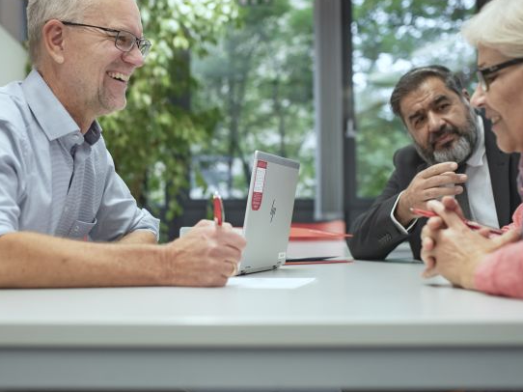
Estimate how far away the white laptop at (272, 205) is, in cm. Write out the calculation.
Edge pixels: (276, 155), (259, 272)
Actual size ≈ 31.4 cm
Size in the image = √((276 − 259)² + (272 − 155)²) = 118 px
Focal length ≈ 680 px
Depth = focal length × actual size / size in the image = 680 × 31.4 / 118 = 180.9 cm
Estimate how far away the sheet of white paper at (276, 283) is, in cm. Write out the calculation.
Edge pixels: (227, 282), (313, 282)
Actual size ≈ 18.6 cm
Size in the image = 313 − 227 = 86 px
Depth = focal length × actual size / size in the image = 680 × 18.6 / 86 = 147.1 cm
